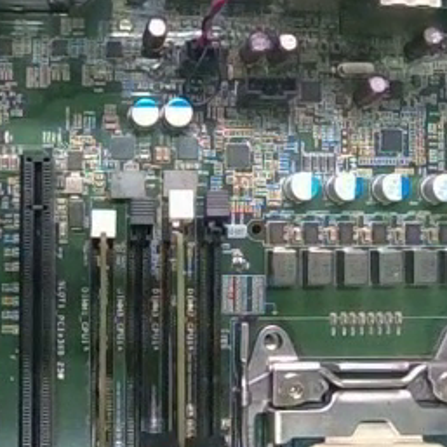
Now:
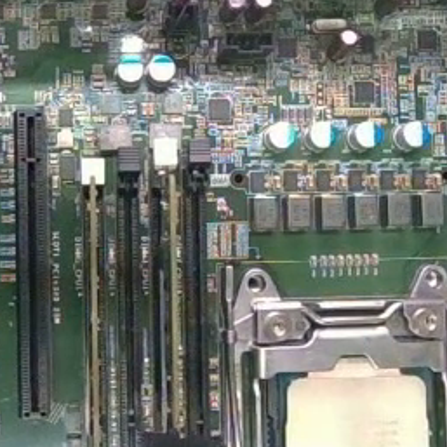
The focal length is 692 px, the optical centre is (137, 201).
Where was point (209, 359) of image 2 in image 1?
[221, 420]
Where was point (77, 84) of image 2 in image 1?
[88, 125]
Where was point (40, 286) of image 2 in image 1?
[45, 339]
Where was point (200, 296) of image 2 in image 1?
[214, 353]
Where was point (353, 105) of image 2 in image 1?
[379, 154]
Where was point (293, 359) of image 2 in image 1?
[309, 423]
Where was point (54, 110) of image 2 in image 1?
[63, 153]
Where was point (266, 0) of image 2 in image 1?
[291, 43]
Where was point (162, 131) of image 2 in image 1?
[177, 179]
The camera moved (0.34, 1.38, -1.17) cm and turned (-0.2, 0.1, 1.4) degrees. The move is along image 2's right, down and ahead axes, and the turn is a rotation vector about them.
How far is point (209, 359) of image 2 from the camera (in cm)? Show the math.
Match in image 1: (221, 420)
Lens distortion: small
With the camera's turn undone = (221, 420) rotated by (0.2, -0.1, -1.4) degrees = (225, 415)
Shift in y = 415 − 359 = 56 px
Pixels from centre = 415 − 201 = 214 px
Depth = (focal length × move down − pixels from centre × move ahead) ÷ shift = (692 × 1.38 − 214 × (-1.17)) ÷ 56 = (954.96 − (-250.38)) ÷ 56 = 1205.34 ÷ 56 = 21.5 cm
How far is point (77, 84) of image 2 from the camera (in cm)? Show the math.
Match in image 1: (88, 125)
Lens distortion: small
With the camera's turn undone = (88, 125) rotated by (0.2, -0.1, -1.4) degrees = (85, 124)
Shift in y = 124 − 84 = 40 px
Pixels from centre = 124 − 201 = -77 px
Depth = (focal length × move down − pixels from centre × move ahead) ÷ shift = (692 × 1.38 − (-77) × (-1.17)) ÷ 40 = (954.96 − 90.09) ÷ 40 = 864.87 ÷ 40 = 21.6 cm
